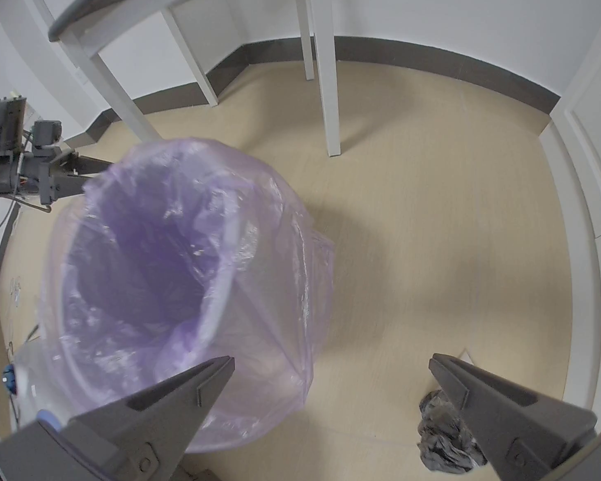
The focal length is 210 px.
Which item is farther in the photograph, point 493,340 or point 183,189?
point 493,340

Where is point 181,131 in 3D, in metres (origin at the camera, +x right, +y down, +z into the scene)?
(-0.395, -0.355, 0.618)

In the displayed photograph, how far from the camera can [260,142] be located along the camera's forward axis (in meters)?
0.503

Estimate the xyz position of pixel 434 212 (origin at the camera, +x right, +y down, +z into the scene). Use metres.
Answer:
(0.248, -0.055, 0.347)

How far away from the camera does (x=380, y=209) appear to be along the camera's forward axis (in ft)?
1.219

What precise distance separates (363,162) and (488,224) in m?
0.283

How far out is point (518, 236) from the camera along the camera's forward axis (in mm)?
290

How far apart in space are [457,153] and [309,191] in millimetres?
352

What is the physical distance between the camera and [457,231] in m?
0.324

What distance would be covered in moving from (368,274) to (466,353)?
0.689ft

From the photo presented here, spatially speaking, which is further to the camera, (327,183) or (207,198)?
(327,183)

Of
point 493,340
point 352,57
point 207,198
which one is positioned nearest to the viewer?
point 207,198

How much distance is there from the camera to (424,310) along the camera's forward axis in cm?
28.8

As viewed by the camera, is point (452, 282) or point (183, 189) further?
point (452, 282)

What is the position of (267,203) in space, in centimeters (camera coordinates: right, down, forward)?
(-2.1, -2.4, 13.6)

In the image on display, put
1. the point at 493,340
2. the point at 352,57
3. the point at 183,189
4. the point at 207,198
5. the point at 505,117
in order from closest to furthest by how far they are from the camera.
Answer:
the point at 207,198 < the point at 183,189 < the point at 493,340 < the point at 505,117 < the point at 352,57

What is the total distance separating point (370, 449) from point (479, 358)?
0.225 meters

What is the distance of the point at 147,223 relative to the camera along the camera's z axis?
8.83 inches

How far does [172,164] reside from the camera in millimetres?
179

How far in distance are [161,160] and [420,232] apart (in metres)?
0.382

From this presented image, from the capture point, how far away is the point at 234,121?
1.869 ft

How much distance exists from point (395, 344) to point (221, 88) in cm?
90.9

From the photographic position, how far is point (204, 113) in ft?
2.066
